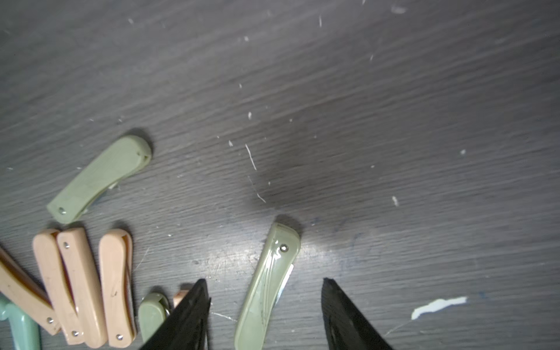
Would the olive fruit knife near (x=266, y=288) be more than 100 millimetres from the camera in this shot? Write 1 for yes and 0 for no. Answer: 1
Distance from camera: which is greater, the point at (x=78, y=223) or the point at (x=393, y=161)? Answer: the point at (x=78, y=223)
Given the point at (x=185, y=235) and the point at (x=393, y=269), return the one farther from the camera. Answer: the point at (x=185, y=235)
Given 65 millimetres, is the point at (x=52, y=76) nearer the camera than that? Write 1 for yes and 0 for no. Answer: 0
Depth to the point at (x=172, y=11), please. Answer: roughly 122 millimetres
